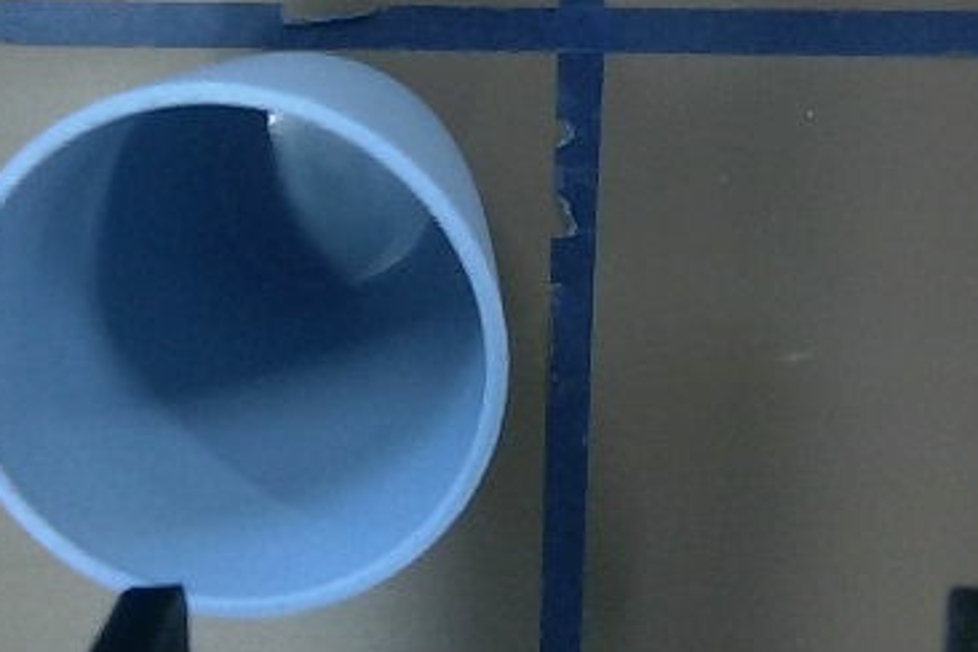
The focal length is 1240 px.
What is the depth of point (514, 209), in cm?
27.4
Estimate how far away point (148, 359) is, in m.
0.232
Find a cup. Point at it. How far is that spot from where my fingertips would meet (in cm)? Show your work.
Where the fingertips would meet: pixel (557, 617), depth ≈ 16.0 cm
Cup: pixel (225, 335), depth ≈ 25.4 cm
Forward = object depth - fingertip depth = 25.4 - 16.0 = 9.4 cm
Right of the fingertips ≈ -6.1 cm
Down from the fingertips ≈ -2.4 cm
Straight-line distance = √(forward² + right² + down²) = √(9.4² + (-6.1)² + (-2.4)²) = 11.5 cm
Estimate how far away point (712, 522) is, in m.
0.291
